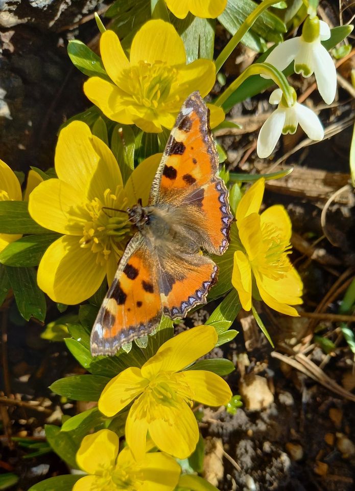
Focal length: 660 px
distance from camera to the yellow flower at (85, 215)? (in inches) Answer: 4.7in from the camera.
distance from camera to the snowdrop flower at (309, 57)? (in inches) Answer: 4.7in from the camera.
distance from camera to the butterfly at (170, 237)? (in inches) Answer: 4.8in from the camera.
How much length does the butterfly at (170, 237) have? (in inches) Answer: Roughly 1.8in at its longest.
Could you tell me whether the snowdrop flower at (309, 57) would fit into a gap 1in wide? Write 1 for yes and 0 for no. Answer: 1
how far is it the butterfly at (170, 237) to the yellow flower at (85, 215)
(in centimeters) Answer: roughly 1.6cm
